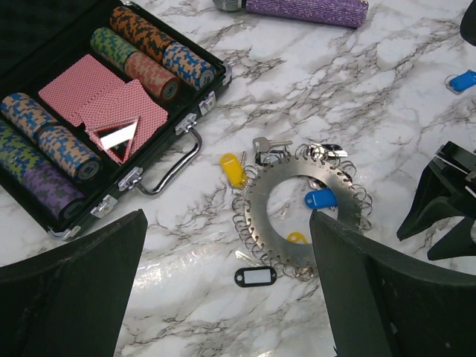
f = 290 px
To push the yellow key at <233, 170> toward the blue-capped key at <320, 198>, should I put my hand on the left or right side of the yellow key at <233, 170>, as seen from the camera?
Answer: left
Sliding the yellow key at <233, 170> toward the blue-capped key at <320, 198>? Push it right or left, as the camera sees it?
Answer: right
